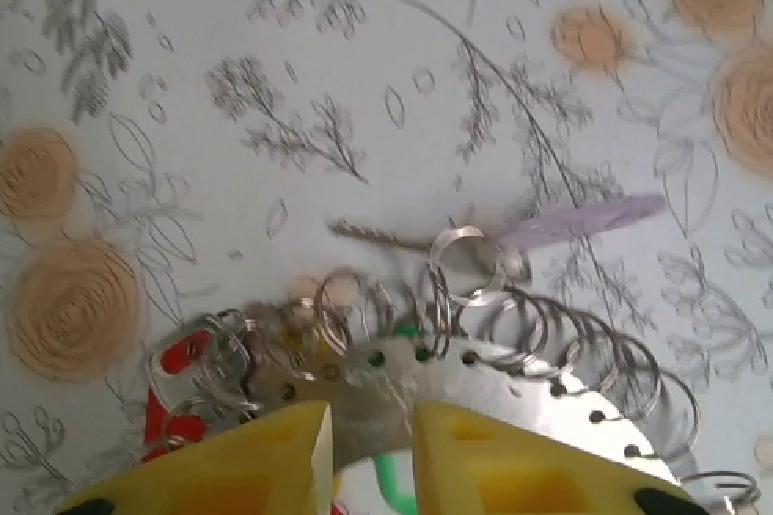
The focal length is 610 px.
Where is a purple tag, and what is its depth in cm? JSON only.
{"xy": [597, 219], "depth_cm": 16.3}
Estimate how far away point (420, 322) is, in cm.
16.1
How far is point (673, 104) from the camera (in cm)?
16.8
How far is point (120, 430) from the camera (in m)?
0.161
